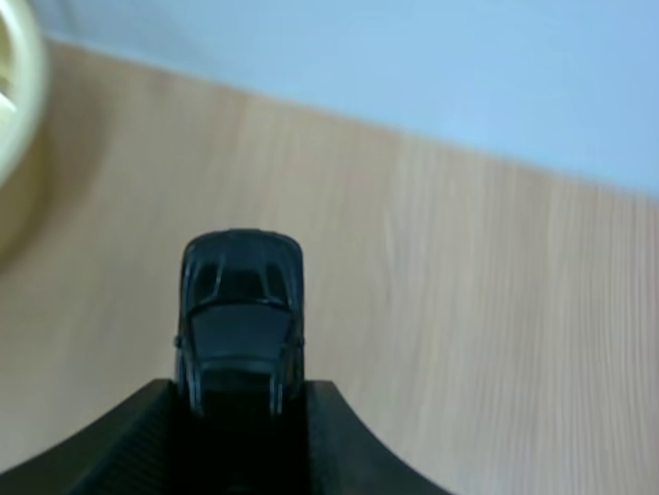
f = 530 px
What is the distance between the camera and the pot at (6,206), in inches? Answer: ~7 in
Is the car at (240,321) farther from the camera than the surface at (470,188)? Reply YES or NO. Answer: NO
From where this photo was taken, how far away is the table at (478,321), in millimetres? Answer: ~234 mm
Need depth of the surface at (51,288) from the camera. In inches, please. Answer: ~8 in
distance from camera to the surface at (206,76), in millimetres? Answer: ~269 mm
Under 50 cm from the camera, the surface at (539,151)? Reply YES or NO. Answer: YES
